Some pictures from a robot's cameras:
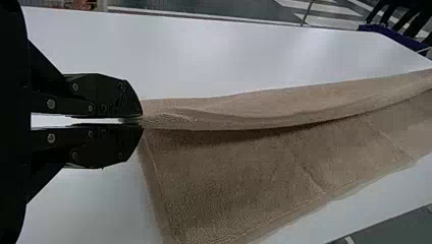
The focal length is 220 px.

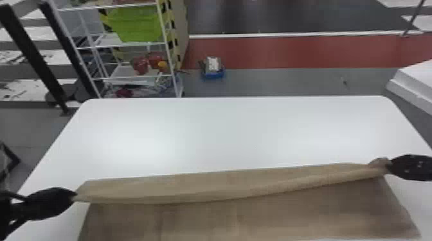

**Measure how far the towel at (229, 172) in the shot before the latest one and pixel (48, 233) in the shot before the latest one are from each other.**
About 18.3 centimeters.

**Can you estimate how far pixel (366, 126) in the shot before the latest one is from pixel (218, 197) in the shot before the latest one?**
About 30.7 centimeters.

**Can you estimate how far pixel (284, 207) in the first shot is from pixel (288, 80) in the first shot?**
About 29.9 centimeters.

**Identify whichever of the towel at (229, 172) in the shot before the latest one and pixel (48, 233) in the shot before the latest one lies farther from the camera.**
The towel at (229, 172) in the shot before the latest one.

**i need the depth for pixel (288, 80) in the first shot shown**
About 47.0 centimeters.

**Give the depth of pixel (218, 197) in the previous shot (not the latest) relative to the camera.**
About 24.2 centimeters.

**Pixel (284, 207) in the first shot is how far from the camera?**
About 24.6 centimeters.

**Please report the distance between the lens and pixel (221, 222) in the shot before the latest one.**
About 22.4 centimeters.

